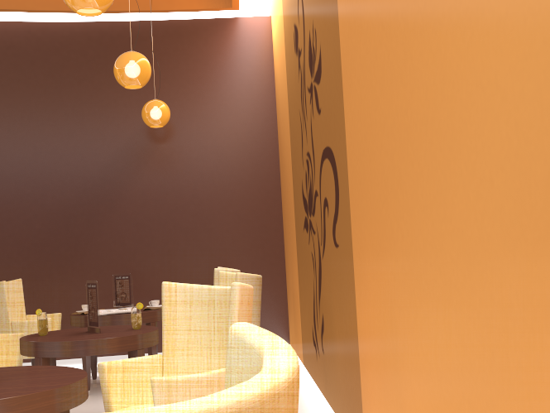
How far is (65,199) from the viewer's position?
26.1ft

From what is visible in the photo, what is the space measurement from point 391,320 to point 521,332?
4.16 ft

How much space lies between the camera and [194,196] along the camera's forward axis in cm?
815

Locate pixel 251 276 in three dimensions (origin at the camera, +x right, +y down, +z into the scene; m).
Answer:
(-0.15, 0.45, 4.63)

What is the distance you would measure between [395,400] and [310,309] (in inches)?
117

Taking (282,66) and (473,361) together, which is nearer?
(473,361)

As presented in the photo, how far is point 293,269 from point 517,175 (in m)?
5.71

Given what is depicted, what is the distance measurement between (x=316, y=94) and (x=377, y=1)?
1.94 m

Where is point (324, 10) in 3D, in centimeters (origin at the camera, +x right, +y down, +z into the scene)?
(28, -109, 413)

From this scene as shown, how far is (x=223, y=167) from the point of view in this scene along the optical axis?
8.20m

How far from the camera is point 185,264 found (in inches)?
319

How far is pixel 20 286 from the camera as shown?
22.1 feet

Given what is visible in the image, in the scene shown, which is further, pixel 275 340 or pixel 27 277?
pixel 27 277

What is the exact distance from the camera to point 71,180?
799 centimetres

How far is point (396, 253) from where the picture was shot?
2643 millimetres

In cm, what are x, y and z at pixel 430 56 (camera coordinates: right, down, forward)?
(44, -42, 210)

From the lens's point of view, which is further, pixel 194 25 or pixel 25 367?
pixel 194 25

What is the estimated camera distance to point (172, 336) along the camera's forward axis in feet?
11.3

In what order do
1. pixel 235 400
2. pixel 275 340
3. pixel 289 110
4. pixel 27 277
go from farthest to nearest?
pixel 27 277 > pixel 289 110 > pixel 275 340 > pixel 235 400

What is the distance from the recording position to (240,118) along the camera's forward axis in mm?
8260

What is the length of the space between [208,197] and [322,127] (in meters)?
3.84

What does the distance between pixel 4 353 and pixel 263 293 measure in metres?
3.64

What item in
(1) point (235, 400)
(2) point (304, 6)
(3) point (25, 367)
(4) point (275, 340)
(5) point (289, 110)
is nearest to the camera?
(1) point (235, 400)
